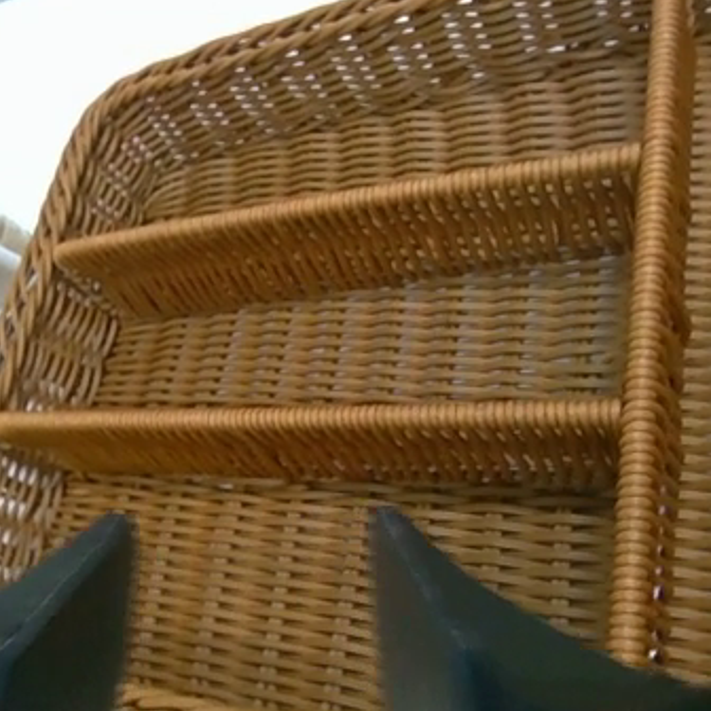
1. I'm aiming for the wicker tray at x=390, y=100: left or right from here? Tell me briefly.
From what I can see, right.
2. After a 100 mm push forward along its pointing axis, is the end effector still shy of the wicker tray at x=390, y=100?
Yes
